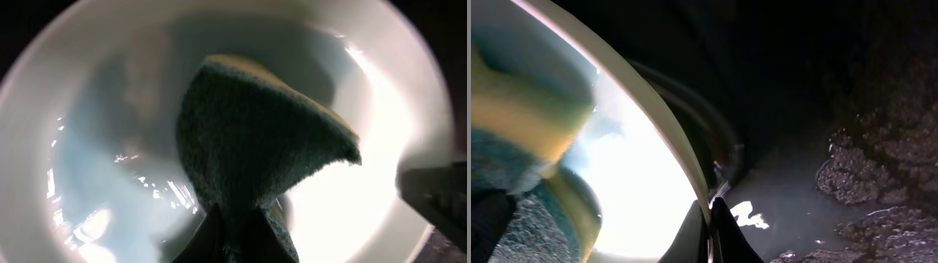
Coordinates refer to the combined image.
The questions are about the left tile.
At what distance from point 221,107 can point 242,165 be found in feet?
0.075

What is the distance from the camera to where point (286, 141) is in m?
0.090

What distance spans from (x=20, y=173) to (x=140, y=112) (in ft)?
0.166

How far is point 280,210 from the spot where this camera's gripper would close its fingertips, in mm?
31

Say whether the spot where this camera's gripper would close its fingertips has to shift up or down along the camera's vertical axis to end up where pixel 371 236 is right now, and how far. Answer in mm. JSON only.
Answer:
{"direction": "down", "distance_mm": 25}

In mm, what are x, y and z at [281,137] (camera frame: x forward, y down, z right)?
(89, 2, 17)

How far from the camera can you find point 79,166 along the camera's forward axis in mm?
95

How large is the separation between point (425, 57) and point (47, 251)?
18.6 centimetres

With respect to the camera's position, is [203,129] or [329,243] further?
[329,243]

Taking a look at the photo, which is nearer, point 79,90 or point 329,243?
point 79,90

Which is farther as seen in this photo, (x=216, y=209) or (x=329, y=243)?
(x=329, y=243)

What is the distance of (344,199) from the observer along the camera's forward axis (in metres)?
0.121

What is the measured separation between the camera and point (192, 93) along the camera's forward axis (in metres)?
0.091

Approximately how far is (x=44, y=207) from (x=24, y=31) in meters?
0.068

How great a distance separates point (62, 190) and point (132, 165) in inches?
1.19

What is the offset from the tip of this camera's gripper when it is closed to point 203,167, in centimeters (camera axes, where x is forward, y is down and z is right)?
(-0.3, -2.0, -1.2)

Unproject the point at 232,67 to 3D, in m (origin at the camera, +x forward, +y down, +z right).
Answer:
(0.087, -0.024, -0.001)

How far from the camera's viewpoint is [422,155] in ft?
0.385

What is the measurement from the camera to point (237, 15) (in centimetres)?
8.8

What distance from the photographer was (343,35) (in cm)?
9.5

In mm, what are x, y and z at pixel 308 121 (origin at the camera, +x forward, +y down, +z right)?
(90, -4, 28)

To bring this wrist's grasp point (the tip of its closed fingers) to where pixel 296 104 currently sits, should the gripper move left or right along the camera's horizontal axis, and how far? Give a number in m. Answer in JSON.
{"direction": "right", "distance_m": 0.024}

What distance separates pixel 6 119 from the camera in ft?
0.269

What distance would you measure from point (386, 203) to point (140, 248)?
0.417ft

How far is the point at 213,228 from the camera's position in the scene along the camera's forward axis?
0.070 metres
